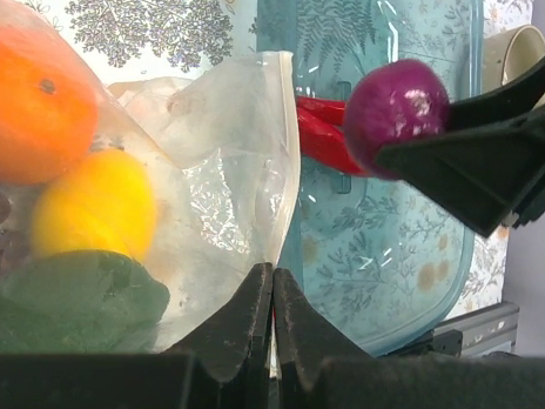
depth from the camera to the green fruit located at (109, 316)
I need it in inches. 8.8 inches
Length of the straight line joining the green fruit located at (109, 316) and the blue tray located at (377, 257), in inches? 13.3 inches
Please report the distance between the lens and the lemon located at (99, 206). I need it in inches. 9.5 inches
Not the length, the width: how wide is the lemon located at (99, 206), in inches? 2.4 inches
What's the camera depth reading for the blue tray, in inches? 19.8 inches
